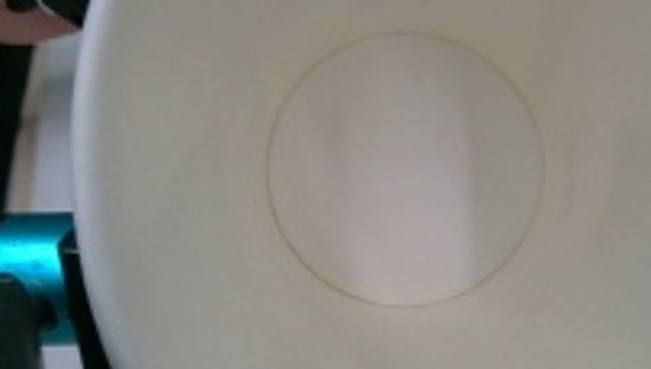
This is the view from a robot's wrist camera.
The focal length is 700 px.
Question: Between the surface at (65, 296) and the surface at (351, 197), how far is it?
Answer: From the surface at (351, 197) to the surface at (65, 296) it is 4.6 centimetres.

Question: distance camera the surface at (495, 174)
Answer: The distance from the camera to the surface at (495, 174) is 10.3 centimetres.

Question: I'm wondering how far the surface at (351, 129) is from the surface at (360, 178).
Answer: Measured point to point, the surface at (360, 178) and the surface at (351, 129) are 0.7 centimetres apart.

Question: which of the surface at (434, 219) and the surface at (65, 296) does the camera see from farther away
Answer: From the camera's viewpoint, the farther of the surface at (434, 219) and the surface at (65, 296) is the surface at (434, 219).

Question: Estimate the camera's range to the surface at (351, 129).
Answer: The camera sees the surface at (351, 129) at a depth of 10.4 centimetres.

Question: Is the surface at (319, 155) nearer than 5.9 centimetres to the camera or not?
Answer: Nope.

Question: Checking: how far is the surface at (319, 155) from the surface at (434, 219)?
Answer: The surface at (319, 155) and the surface at (434, 219) sit about 2.0 centimetres from each other.

